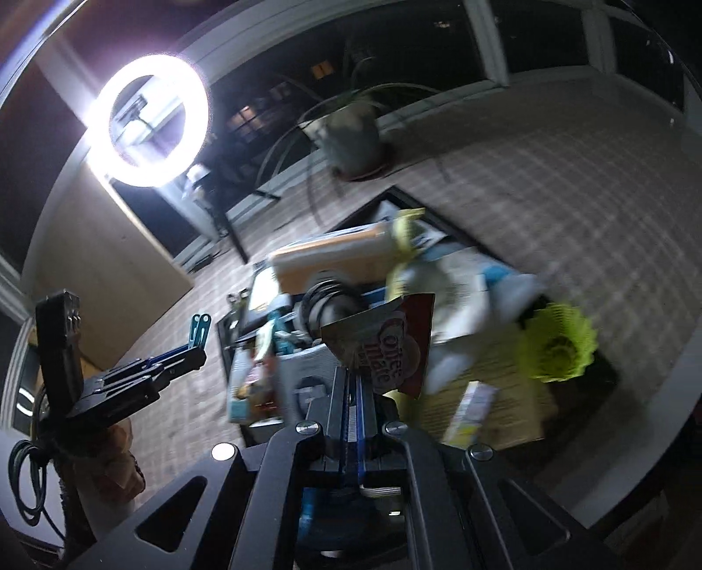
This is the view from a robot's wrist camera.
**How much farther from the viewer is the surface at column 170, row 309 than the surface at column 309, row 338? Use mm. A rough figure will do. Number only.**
324

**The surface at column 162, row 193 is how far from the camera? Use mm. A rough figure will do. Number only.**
448

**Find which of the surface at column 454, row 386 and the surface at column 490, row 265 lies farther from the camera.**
surface at column 490, row 265

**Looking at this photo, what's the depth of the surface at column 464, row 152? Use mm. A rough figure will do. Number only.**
403

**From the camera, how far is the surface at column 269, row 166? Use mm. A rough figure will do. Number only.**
557

